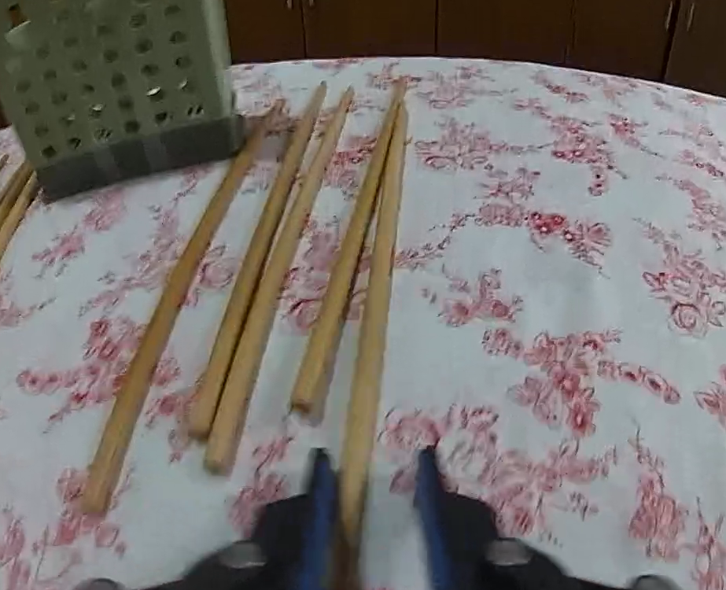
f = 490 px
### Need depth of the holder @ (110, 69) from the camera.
About 0.20 meters.

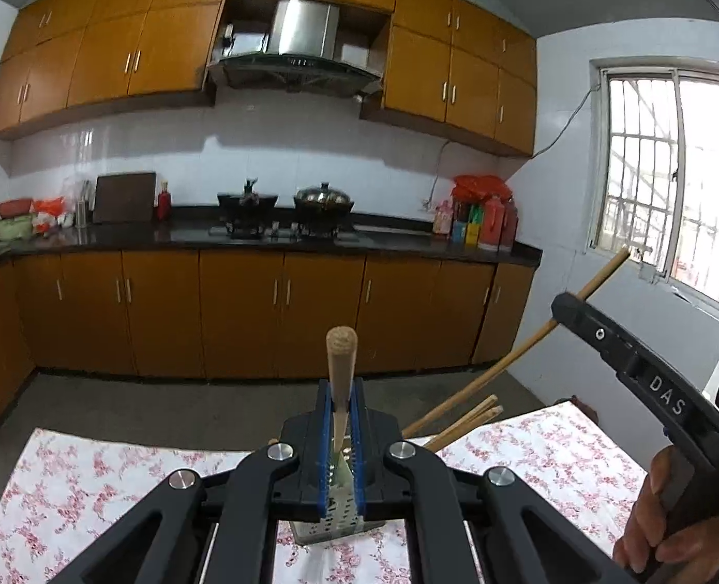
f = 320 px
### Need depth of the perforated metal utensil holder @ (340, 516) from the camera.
About 0.31 meters.

